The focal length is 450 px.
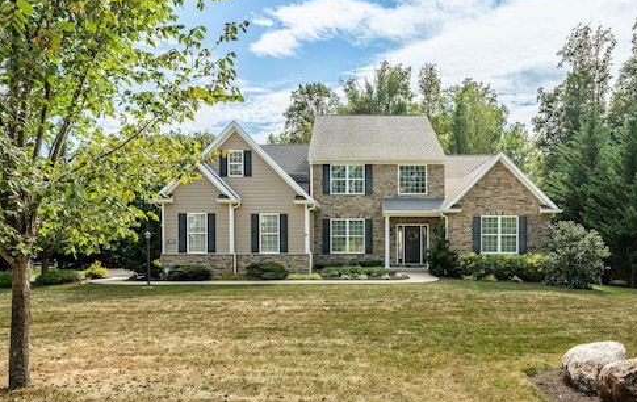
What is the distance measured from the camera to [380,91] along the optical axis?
127ft

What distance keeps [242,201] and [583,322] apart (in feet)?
45.1

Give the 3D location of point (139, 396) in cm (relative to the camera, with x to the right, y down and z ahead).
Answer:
(-208, 229, 540)

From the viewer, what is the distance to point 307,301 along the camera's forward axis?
40.0 feet

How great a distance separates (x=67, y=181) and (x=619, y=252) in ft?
70.8

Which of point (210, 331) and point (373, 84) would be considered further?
point (373, 84)

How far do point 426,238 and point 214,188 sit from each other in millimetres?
10193

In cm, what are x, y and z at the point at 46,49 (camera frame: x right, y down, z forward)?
(-232, -130, 399)

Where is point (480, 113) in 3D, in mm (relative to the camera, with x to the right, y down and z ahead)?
(12626, -6806, 33965)

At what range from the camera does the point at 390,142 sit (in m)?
22.1

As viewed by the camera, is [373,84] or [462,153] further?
[373,84]

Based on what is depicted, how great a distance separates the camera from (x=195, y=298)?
13.0 metres

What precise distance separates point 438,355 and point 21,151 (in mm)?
6198

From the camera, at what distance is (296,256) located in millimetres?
19199

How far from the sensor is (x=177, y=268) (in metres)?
18.3

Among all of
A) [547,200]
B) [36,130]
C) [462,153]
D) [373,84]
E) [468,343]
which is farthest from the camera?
[373,84]

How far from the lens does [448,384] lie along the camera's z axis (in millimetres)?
5763

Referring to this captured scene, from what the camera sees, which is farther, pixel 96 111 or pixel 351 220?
pixel 351 220

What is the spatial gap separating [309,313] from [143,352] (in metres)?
4.12

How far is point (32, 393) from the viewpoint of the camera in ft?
18.1

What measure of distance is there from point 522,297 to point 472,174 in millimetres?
8528

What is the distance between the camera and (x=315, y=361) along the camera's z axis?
681 centimetres

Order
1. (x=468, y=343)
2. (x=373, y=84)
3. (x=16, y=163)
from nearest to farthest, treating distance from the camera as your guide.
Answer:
(x=16, y=163) → (x=468, y=343) → (x=373, y=84)
